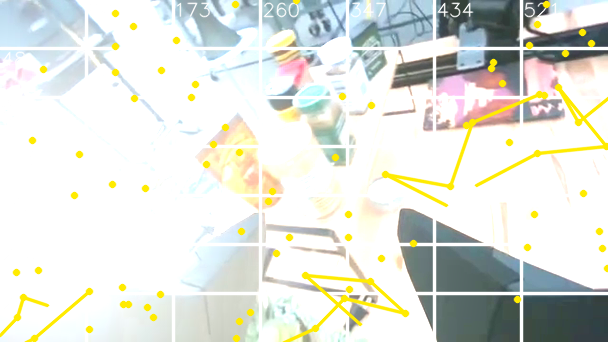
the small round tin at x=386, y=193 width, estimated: 0.06 metres.
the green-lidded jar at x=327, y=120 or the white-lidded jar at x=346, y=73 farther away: The white-lidded jar.
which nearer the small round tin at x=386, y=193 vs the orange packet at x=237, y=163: The orange packet.
